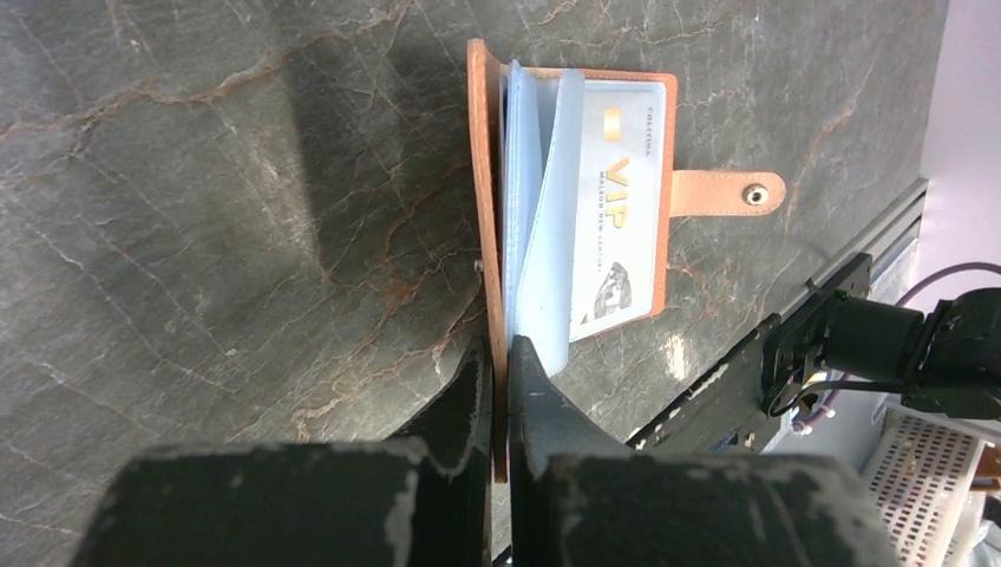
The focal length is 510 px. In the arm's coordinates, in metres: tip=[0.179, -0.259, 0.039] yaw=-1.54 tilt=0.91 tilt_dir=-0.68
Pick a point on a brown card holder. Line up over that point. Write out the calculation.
Brown card holder: pixel (704, 194)
Where the gripper would land: (440, 322)
Gap right in the image ≈ 0.128 m
Gap up in the image ≈ 0.037 m
Image right, in the arm's axes = (cos(yaw), sin(yaw)) = (cos(-1.54), sin(-1.54)) = (0.031, -1.000)
Image up, in the arm's axes = (-sin(yaw), cos(yaw)) = (1.000, 0.031)
Move = gap right · image right + gap up · image up = 0.128 · (0.031, -1.000) + 0.037 · (1.000, 0.031) = (0.041, -0.127) m
Goal = tip + move = (0.179, -0.259) + (0.041, -0.127) = (0.220, -0.386) m
Length of the move = √(0.041² + (-0.127)²) = 0.133 m
Lined up before the move (within 0.02 m)? 0.133 ≥ 0.02, so no
